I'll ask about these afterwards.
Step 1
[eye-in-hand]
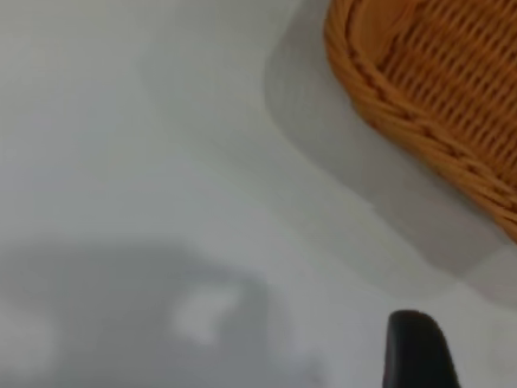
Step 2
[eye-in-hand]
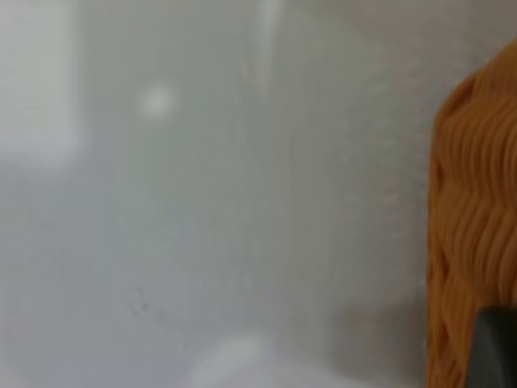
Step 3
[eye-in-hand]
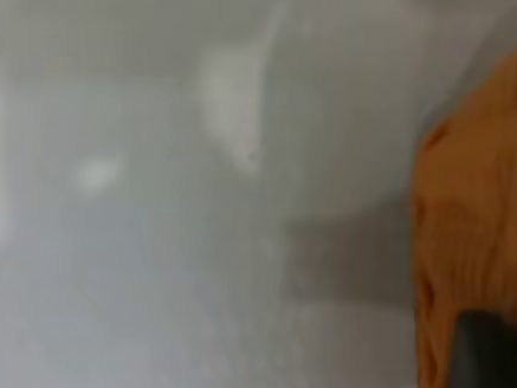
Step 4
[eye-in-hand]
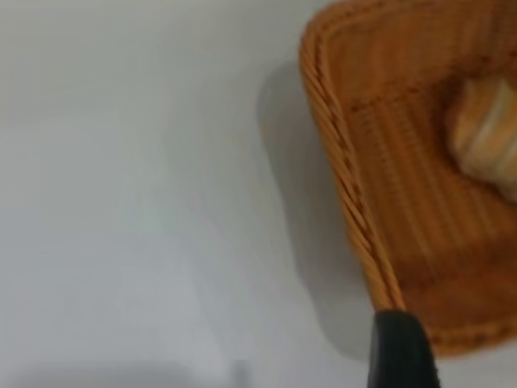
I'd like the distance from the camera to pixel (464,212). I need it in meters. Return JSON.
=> {"estimate_m": 0.458}
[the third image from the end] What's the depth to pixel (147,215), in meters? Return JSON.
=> {"estimate_m": 0.206}
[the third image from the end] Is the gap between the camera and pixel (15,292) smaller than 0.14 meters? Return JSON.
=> {"estimate": false}
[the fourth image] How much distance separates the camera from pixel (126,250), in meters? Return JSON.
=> {"estimate_m": 0.433}
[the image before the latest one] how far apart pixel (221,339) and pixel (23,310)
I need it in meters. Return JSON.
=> {"estimate_m": 0.051}
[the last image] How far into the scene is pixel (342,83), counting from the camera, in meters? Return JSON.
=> {"estimate_m": 0.439}
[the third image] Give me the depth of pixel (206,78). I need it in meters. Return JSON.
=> {"estimate_m": 0.183}
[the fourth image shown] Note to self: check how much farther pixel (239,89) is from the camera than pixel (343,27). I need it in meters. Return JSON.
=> {"estimate_m": 0.082}
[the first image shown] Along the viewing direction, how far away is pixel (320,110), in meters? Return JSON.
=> {"estimate_m": 0.383}
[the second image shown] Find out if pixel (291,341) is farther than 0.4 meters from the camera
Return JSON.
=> {"estimate": false}
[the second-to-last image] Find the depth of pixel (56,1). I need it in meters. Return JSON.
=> {"estimate_m": 0.171}
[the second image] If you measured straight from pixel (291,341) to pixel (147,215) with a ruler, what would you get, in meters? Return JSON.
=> {"estimate_m": 0.060}
